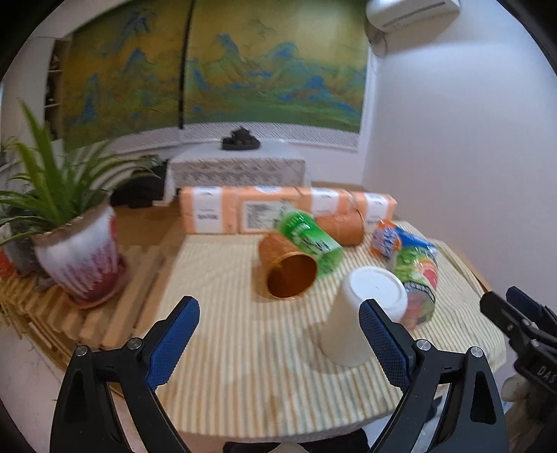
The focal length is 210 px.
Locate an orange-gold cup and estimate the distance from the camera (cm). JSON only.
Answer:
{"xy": [287, 270], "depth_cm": 30.7}

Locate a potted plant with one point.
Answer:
(73, 244)

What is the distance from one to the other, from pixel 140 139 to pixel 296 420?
2.02m

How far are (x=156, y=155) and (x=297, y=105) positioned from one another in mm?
1231

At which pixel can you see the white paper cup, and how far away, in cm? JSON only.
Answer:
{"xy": [345, 325], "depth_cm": 18.0}

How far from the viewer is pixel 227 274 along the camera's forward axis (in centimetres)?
32.1

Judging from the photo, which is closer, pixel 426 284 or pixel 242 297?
pixel 426 284

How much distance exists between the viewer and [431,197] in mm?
1020

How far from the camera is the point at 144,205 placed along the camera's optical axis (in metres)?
1.22

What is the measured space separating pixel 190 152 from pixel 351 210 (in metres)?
1.11

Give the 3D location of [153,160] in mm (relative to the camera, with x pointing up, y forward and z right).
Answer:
(610, 1427, -1011)

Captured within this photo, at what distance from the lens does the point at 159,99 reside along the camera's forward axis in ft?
4.17

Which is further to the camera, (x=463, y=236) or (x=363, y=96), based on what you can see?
(x=363, y=96)

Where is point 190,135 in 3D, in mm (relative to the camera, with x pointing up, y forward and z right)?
(824, 1501, -727)

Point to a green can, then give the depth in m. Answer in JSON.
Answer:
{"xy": [310, 240], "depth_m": 0.320}

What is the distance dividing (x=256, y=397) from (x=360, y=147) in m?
1.96

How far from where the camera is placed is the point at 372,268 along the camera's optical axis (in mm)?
203

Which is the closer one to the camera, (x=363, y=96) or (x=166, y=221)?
(x=166, y=221)

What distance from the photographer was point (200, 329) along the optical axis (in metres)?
0.23

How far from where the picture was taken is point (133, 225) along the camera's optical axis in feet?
3.36

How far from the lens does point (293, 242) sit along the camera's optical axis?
1.128ft
